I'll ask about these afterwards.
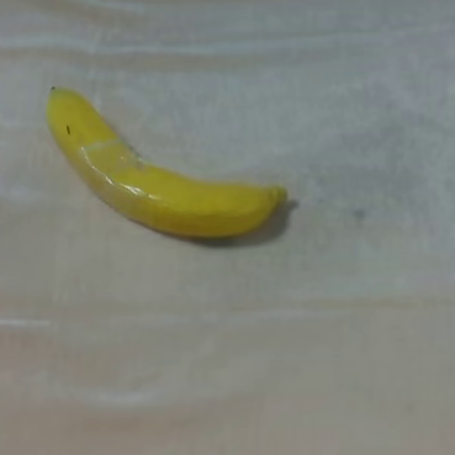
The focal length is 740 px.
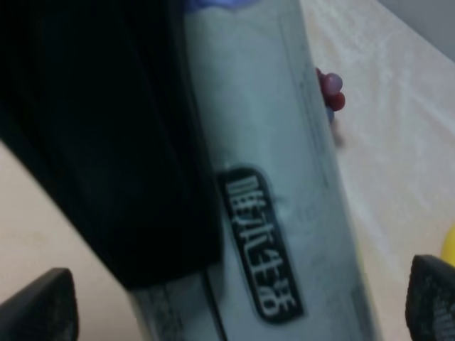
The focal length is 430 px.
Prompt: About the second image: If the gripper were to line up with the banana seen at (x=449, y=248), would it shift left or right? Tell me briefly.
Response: Right, no doubt.

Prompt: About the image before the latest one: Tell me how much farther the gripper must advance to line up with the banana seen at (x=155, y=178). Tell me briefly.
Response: The banana seen at (x=155, y=178): 12.8 inches.

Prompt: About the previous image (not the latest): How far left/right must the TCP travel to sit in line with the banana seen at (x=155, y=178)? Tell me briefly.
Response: Approximately 2.1 inches to the left.

